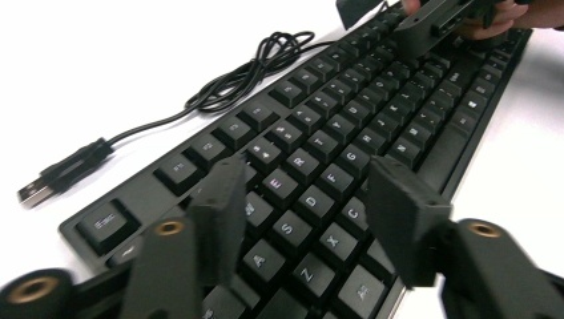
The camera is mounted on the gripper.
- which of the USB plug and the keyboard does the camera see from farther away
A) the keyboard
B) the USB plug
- A
